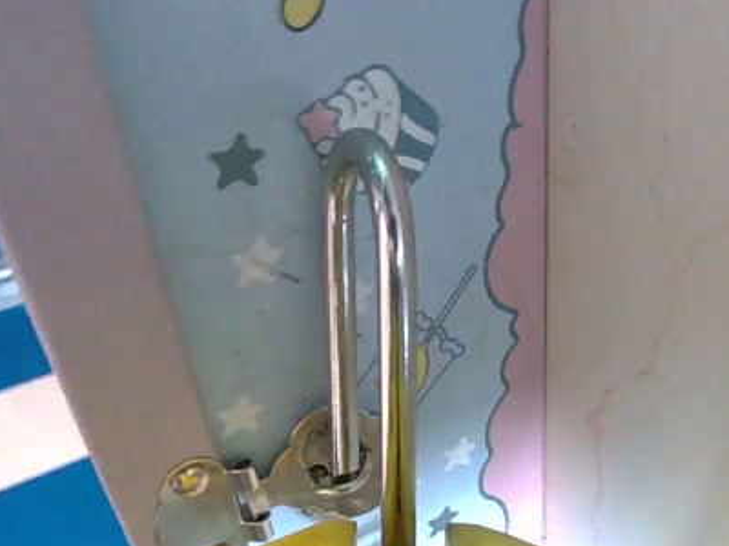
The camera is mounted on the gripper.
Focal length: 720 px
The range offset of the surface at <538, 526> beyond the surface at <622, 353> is four centimetres.
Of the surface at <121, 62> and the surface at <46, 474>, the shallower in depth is the surface at <121, 62>.
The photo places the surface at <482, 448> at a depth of thirteen centimetres.
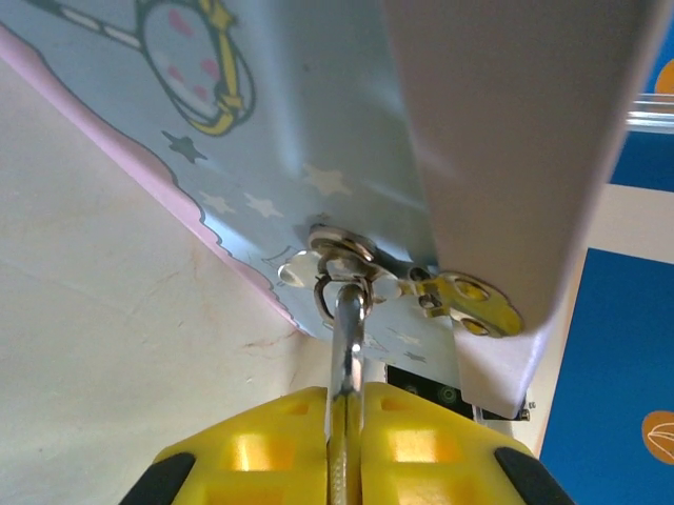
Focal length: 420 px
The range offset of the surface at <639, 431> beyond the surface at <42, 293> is forty-six centimetres.
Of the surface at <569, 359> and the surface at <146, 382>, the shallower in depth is the surface at <146, 382>.
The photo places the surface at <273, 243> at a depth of nine centimetres.
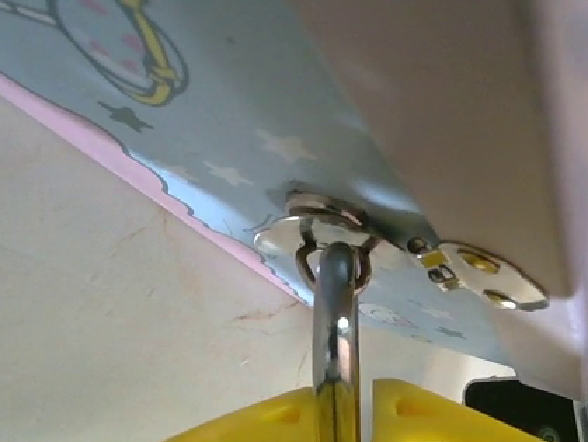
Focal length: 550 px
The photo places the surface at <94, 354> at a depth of ten centimetres.
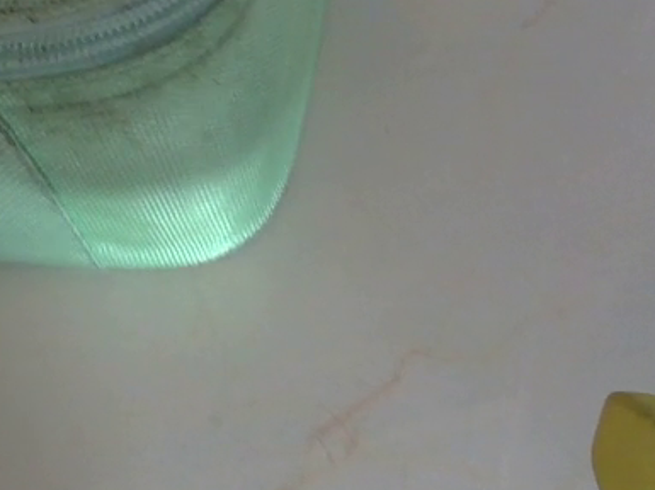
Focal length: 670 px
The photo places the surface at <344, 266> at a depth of eighteen centimetres.
